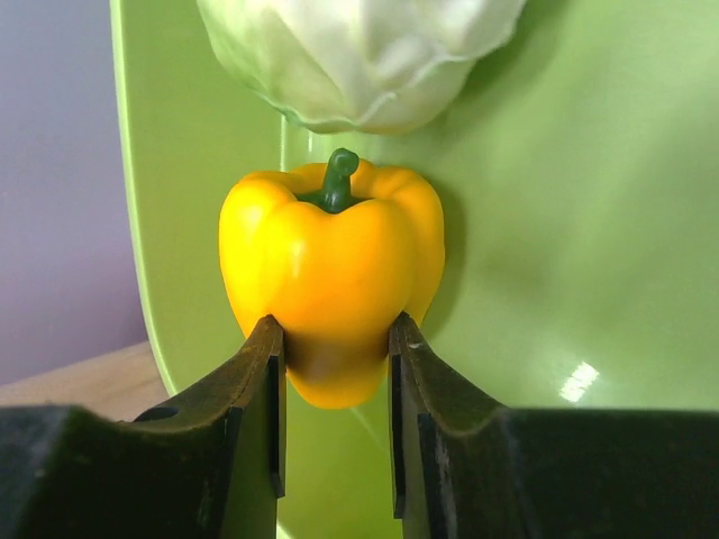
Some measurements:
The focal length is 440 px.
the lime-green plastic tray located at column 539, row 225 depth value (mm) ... 146
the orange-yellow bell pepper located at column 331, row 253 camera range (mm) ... 120
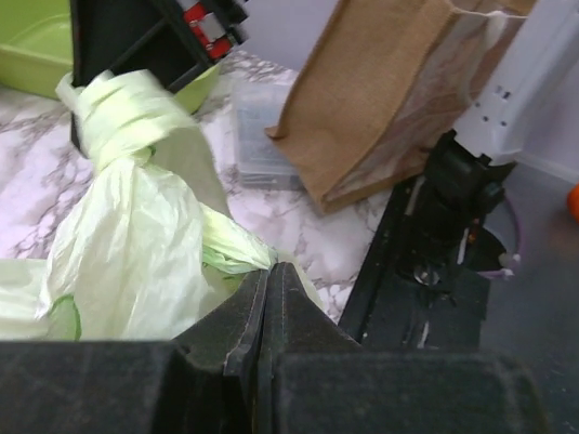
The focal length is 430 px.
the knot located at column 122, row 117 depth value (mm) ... 143
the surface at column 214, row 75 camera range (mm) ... 630
